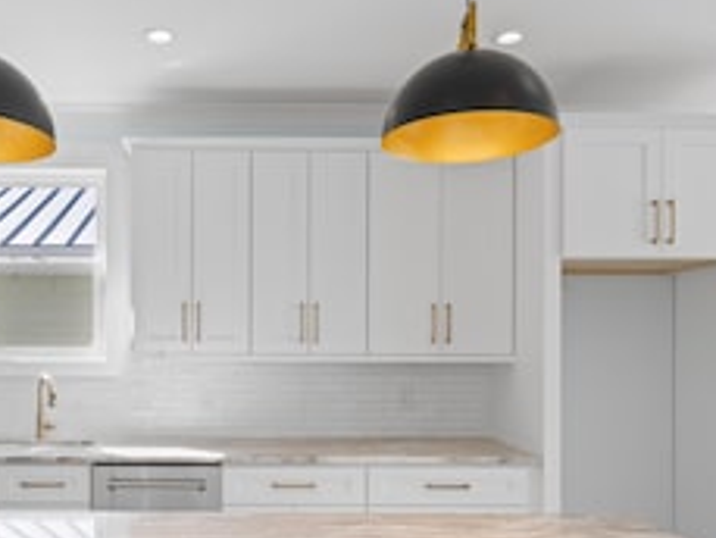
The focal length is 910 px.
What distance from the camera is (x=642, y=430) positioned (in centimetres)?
500

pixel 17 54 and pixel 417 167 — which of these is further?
pixel 417 167

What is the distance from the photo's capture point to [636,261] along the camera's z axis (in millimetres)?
4374

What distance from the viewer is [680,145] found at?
435cm

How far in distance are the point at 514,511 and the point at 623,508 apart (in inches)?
43.9

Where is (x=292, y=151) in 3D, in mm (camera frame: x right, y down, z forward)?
(-349, -557, 4536)

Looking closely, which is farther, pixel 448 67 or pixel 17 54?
pixel 17 54

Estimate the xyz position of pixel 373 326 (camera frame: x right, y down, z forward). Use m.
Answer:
(0.05, 0.30, 4.52)

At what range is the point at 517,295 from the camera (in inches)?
179

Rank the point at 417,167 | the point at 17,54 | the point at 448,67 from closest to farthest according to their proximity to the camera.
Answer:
the point at 448,67, the point at 17,54, the point at 417,167

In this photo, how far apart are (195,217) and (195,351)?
2.16ft

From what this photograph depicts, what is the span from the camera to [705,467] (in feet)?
15.2

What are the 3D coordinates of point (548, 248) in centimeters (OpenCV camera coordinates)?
(82, -7, 426)

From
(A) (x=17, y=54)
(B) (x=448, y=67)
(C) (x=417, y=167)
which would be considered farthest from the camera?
(C) (x=417, y=167)

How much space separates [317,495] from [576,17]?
2227mm

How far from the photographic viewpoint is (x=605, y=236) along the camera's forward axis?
4.28m

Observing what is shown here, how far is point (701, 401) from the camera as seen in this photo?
4721mm

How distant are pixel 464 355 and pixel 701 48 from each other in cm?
166

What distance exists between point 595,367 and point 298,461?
185 cm

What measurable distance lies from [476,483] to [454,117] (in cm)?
225

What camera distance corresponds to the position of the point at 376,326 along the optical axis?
4524 millimetres

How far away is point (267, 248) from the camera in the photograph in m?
4.48
